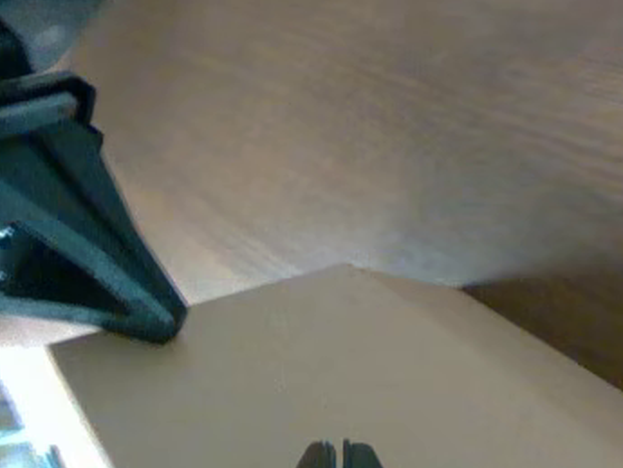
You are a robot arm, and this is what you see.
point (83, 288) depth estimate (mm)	212
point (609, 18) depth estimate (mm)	305
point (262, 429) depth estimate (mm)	184
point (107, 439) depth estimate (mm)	169
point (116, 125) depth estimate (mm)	708
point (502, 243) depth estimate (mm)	330
